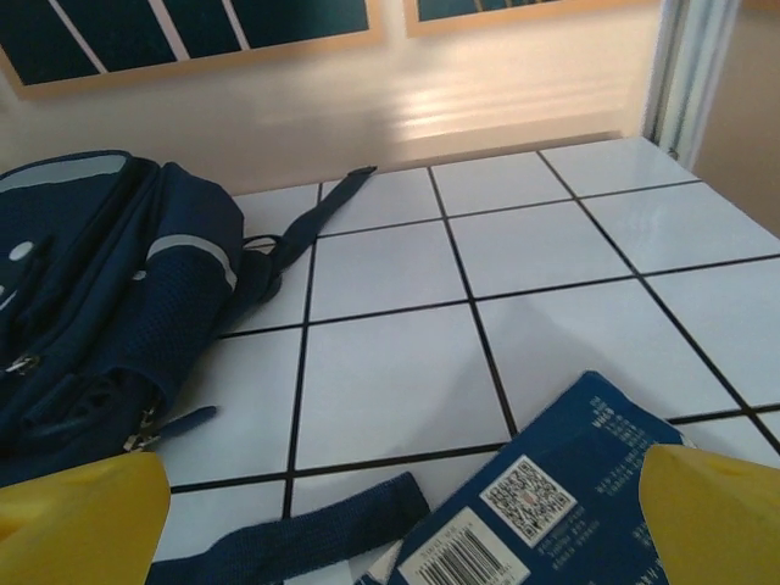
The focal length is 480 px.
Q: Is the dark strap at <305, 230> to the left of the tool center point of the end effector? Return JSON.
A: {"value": true}
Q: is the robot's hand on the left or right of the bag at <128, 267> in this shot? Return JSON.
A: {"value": "right"}
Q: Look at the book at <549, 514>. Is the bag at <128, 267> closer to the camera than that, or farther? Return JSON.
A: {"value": "farther"}
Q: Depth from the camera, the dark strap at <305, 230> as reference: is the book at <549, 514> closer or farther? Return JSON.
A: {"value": "closer"}
